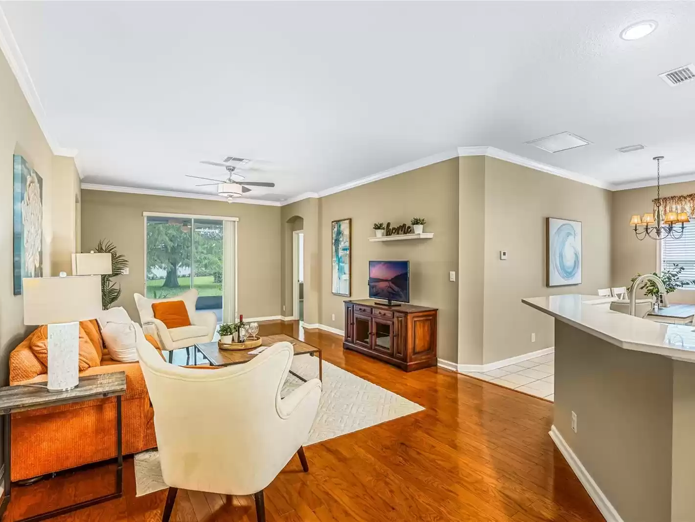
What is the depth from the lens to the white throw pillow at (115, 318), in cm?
382.2
